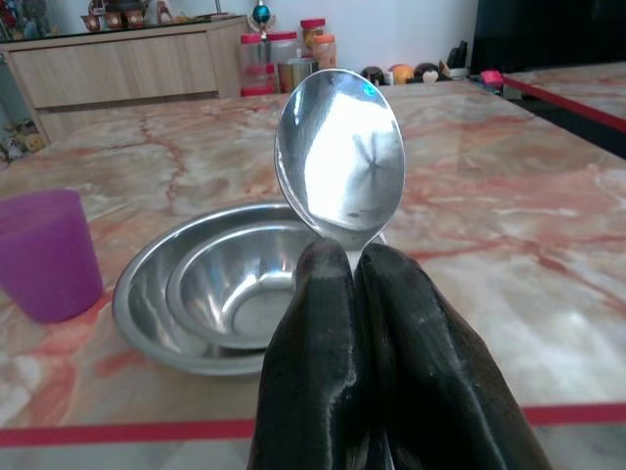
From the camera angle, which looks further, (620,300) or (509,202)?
(509,202)

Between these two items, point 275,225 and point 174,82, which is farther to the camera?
point 174,82

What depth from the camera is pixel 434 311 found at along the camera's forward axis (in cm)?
6.6

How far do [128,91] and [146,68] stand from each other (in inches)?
3.36

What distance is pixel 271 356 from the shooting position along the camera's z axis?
0.209ft

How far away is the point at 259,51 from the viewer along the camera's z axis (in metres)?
1.211

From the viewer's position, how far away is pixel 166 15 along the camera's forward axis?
3.764 feet

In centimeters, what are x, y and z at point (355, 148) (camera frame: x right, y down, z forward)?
(1.2, -2.6, 11.7)

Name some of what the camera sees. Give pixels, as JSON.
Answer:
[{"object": "mirror-bright silver metal spoon", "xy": [340, 162]}]

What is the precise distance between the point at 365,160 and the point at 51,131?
126.9 cm

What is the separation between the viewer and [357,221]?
114 mm

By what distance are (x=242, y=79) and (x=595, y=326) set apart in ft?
3.976

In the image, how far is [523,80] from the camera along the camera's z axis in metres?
0.869

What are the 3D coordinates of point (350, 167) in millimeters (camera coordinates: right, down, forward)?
(11, -20, 116)

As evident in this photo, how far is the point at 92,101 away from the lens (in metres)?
1.044

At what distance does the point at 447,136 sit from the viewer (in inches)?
22.07

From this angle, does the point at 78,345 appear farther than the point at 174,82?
No

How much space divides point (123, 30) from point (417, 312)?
1135 mm
